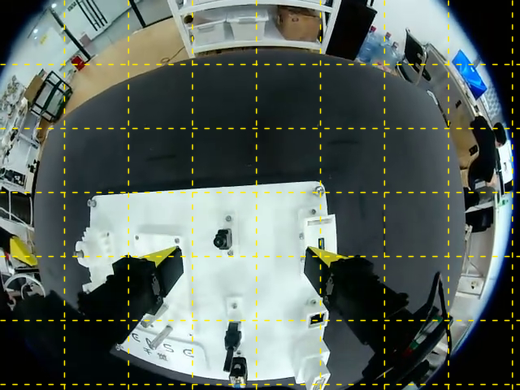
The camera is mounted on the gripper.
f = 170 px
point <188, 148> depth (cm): 17.4
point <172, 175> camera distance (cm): 16.9
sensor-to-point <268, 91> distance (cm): 18.6
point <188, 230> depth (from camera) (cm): 15.2
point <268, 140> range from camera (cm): 17.3
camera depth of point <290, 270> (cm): 14.1
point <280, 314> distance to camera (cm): 13.3
